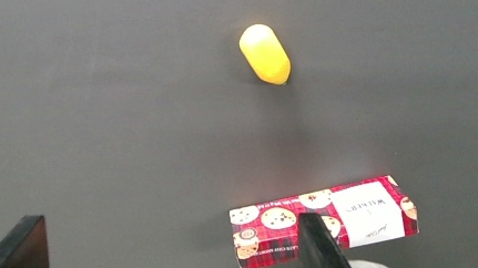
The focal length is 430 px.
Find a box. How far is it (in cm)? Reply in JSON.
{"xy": [364, 213], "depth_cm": 55.7}
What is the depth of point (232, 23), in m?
0.575
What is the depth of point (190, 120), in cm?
60.5
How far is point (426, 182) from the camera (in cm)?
62.5
